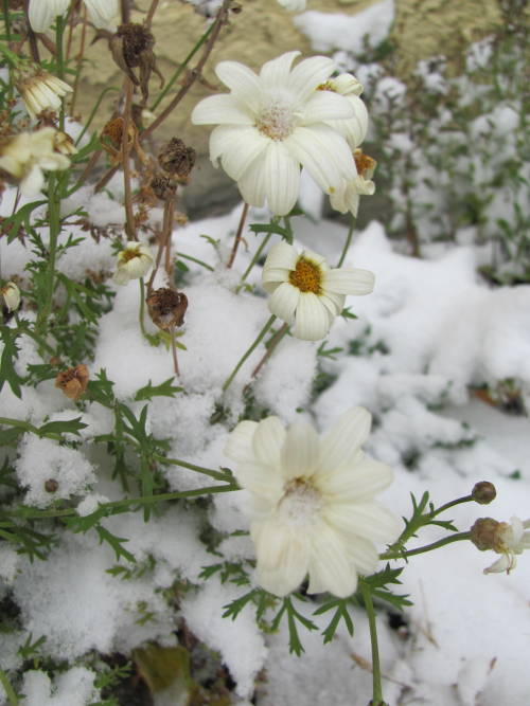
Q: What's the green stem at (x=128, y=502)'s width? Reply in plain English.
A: In reality, the green stem at (x=128, y=502) is 0.3 cm wide.
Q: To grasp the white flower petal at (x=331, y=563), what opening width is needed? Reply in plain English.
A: The white flower petal at (x=331, y=563) is approximately 1.1 cm in width.
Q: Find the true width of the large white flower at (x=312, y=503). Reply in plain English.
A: From the image, the width of the large white flower at (x=312, y=503) is estimated at 5.6 cm.
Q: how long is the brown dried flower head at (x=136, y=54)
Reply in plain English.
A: The estimate for the length of the brown dried flower head at (x=136, y=54) is 2.6 cm.
